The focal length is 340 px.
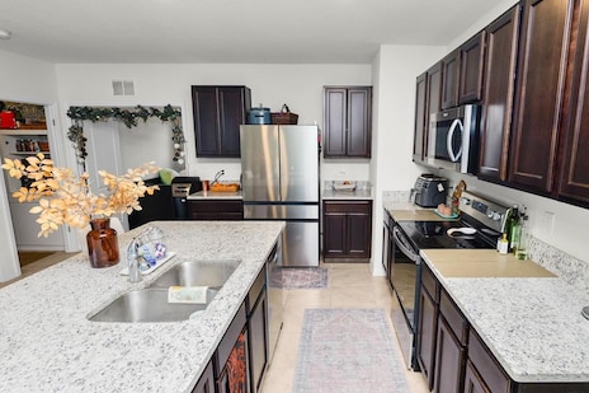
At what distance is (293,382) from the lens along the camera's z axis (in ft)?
7.33

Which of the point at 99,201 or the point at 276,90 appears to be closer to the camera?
the point at 99,201

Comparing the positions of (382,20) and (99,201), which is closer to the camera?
(99,201)

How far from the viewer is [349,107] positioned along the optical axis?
13.7 ft

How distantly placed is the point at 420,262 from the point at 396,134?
193 cm

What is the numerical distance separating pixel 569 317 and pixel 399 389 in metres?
1.22

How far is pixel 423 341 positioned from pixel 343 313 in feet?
3.58

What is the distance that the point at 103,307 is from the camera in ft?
5.01

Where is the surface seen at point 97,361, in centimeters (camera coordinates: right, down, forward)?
(-59, 51, 112)

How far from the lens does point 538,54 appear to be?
4.26ft

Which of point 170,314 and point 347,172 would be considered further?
point 347,172

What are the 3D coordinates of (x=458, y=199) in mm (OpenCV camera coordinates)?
(1460, 22, 2849)

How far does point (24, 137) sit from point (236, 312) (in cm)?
526

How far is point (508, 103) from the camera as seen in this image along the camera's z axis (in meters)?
1.52

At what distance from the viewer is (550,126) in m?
1.22

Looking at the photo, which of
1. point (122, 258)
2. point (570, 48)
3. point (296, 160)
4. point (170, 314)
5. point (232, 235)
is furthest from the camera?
point (296, 160)

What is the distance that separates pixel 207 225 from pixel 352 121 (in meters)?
2.31

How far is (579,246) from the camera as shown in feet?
4.85

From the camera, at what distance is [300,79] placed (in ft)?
15.0

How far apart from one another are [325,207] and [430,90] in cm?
182

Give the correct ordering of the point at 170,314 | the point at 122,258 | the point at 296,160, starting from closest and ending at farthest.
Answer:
the point at 170,314 → the point at 122,258 → the point at 296,160

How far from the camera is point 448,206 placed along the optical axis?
10.1 feet

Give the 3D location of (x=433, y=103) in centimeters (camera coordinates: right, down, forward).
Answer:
(118, -78, 275)
